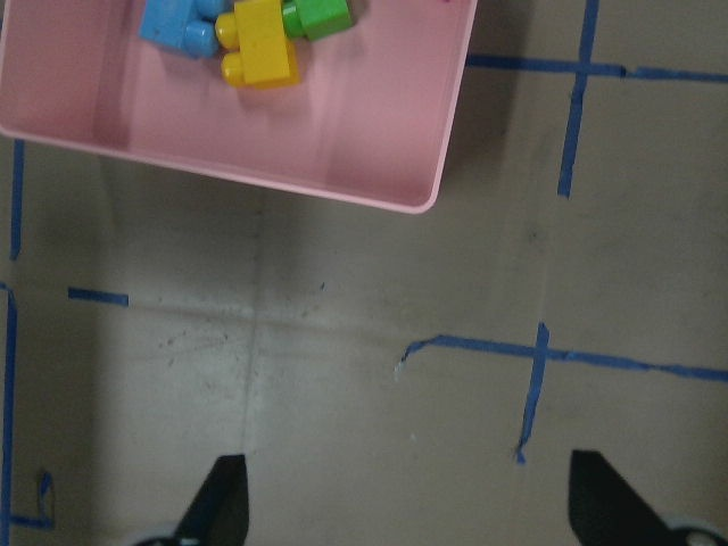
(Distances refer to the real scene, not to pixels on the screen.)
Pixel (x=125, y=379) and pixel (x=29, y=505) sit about 7 inches from each other.
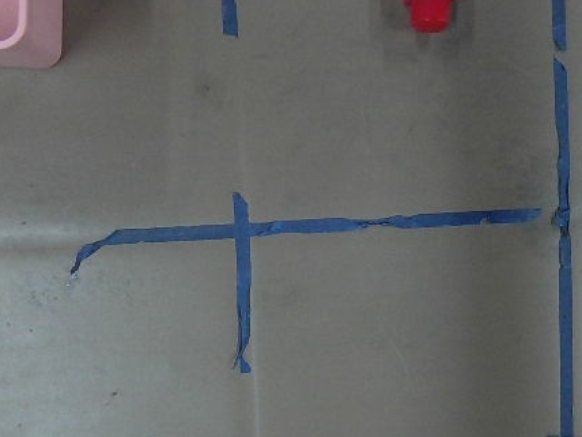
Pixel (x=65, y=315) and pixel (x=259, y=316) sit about 5 inches from each other.
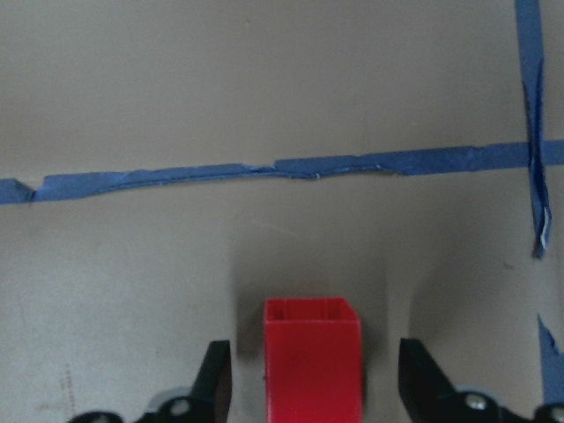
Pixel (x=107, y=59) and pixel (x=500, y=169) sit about 6 inches from each other.
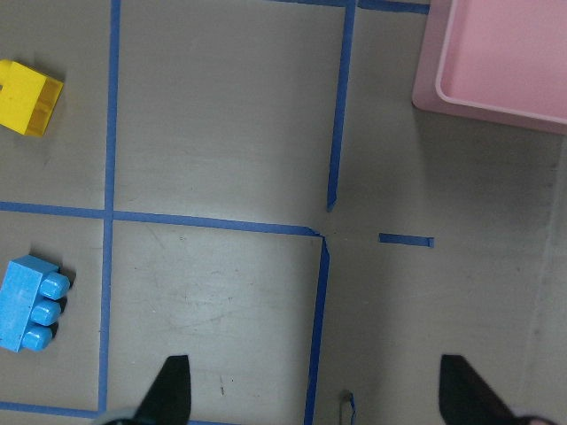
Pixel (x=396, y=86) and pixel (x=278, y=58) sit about 5 inches from each other.
